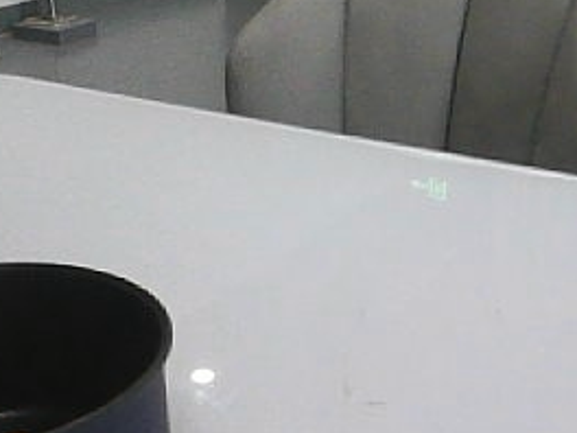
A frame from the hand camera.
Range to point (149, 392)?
45 centimeters

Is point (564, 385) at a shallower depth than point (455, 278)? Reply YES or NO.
YES

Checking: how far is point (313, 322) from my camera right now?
67 centimeters

